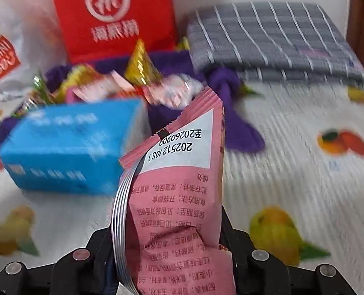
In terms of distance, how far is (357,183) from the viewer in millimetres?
189

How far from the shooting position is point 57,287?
0.054m

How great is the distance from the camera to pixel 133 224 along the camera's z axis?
78 mm

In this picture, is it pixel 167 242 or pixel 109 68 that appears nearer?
pixel 167 242

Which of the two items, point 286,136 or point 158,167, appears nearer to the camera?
point 158,167

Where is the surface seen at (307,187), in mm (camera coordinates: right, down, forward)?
(120, 38, 196)

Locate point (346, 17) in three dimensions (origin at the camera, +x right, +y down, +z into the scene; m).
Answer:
(0.440, -0.344, 0.425)

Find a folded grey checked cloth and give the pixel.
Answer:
[272, 43]

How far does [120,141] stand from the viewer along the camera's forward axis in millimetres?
184

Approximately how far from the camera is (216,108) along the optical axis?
0.092 metres

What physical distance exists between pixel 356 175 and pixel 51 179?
0.320 m

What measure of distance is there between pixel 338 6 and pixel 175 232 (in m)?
0.656

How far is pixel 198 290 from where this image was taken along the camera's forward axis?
63 millimetres

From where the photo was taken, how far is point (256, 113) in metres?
0.293

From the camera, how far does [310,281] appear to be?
63mm

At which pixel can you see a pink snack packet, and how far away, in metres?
(182,208), 0.075 metres

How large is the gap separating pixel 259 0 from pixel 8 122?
56.0 centimetres

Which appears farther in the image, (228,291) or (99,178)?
(99,178)
